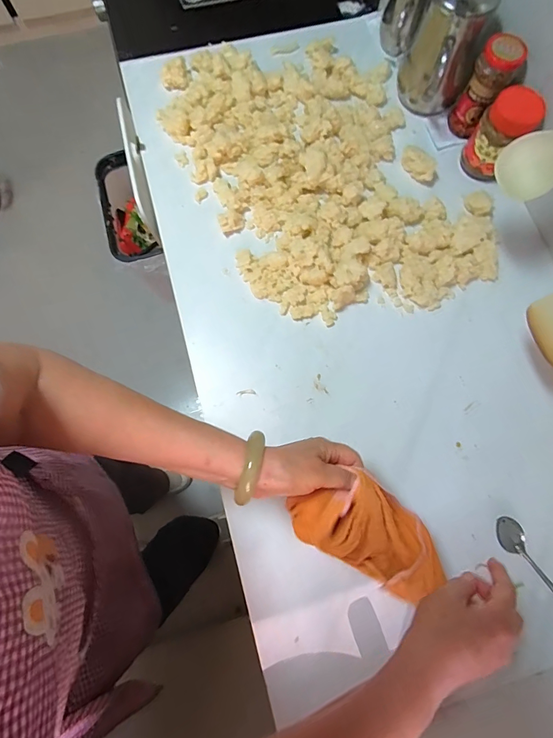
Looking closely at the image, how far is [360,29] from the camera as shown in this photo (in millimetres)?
724

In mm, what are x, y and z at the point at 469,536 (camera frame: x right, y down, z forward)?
(255, 220, 501)

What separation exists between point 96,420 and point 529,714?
0.55 metres

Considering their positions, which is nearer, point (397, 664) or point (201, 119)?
point (397, 664)

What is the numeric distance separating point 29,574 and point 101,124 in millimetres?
1901

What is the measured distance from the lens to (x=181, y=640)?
1030mm

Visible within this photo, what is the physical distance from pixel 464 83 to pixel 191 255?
0.53 metres

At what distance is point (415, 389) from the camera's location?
556 millimetres

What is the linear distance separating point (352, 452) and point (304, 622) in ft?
0.81

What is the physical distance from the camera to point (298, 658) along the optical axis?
0.47m

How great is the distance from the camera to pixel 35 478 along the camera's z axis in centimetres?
43.1

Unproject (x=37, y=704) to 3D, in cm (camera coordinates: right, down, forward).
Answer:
(-14.0, 19.7, 22.3)

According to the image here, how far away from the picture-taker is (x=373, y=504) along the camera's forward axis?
395 mm

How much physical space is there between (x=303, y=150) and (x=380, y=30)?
328 mm

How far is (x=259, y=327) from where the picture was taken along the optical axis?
1.878 ft

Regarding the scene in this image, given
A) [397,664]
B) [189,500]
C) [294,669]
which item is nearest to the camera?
[397,664]

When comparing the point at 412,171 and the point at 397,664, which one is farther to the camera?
the point at 412,171

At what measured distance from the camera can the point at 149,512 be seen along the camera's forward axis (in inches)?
47.36

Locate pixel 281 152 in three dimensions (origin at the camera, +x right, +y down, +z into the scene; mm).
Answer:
(8, -367, 645)

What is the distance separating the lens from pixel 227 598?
3.680ft

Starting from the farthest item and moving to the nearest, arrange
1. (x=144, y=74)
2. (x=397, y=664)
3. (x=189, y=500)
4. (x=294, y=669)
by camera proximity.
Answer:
(x=189, y=500), (x=144, y=74), (x=294, y=669), (x=397, y=664)

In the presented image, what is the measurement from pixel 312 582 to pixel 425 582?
0.524 ft

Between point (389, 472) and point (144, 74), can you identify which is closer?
point (389, 472)
